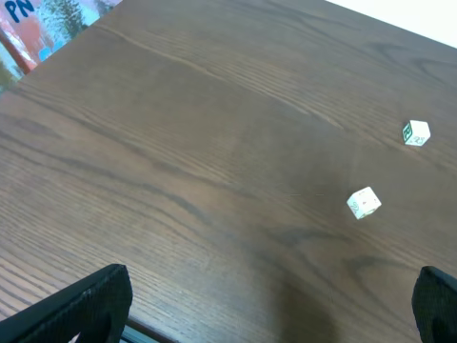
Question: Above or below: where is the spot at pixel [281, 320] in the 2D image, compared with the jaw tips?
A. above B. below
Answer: B

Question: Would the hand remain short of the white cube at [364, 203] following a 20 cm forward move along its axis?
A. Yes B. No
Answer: A

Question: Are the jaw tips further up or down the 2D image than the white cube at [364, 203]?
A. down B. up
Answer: A

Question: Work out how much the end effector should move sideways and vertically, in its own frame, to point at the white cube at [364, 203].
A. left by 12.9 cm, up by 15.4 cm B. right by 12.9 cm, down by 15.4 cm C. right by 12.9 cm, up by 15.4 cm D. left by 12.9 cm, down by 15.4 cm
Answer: B

